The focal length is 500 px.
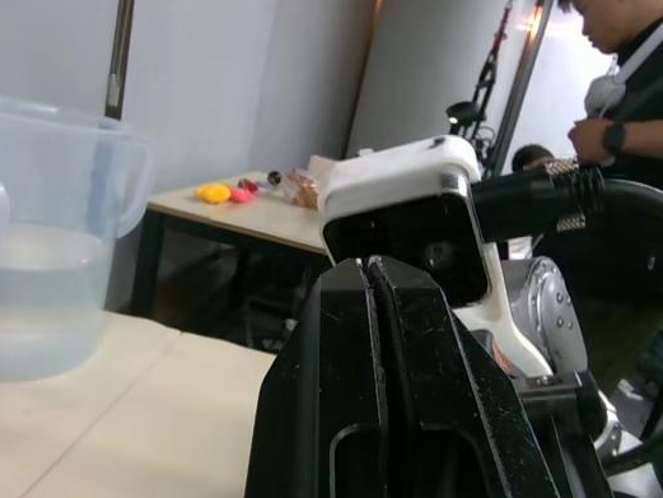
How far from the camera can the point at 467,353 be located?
6.8 centimetres

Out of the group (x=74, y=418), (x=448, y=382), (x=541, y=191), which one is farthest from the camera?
(x=74, y=418)

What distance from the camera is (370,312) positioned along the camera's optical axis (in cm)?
7.3

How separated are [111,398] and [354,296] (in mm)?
499

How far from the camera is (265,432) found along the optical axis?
0.203 ft

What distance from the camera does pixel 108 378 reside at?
528mm

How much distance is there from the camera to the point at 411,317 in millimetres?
70

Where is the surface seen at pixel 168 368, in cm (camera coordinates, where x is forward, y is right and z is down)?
(57.4, -18.7, 13.8)

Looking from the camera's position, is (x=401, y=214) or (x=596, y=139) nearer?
(x=401, y=214)

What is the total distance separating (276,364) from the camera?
0.227 feet

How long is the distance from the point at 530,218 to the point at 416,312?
8.9 cm

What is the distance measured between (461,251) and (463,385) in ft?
0.308

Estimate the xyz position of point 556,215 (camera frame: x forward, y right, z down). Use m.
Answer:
(0.144, 0.064, -0.009)

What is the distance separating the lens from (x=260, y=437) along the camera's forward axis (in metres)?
0.062

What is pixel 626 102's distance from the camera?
0.980 metres

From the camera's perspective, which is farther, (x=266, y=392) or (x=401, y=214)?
(x=401, y=214)

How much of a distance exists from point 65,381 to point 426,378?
53.9 centimetres

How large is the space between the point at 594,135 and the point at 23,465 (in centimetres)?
103.6

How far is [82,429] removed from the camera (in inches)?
17.44

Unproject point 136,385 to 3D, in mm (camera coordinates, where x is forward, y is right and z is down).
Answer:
(529, -207, 145)

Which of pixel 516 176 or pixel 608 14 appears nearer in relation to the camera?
pixel 516 176

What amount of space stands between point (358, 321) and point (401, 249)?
89mm

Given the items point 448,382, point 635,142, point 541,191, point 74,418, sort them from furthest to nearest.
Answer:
point 635,142
point 74,418
point 541,191
point 448,382
